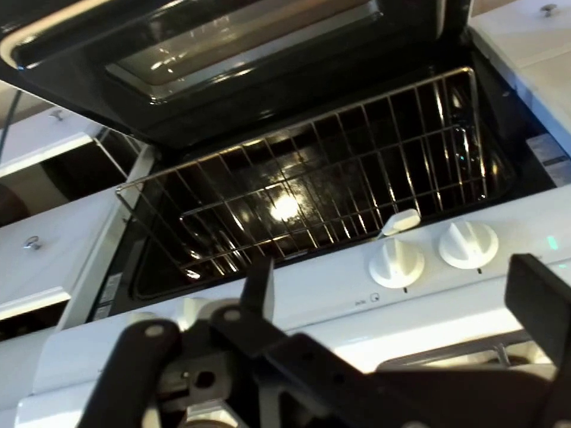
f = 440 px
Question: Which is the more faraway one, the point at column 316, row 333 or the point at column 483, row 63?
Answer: The point at column 483, row 63 sits farther back.

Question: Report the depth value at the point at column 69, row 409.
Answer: The camera is 538 millimetres from the point at column 69, row 409.

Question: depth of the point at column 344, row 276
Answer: Roughly 494 millimetres.

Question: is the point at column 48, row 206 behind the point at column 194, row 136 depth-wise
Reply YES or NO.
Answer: YES.

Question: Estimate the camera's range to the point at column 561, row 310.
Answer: Close to 123 millimetres.

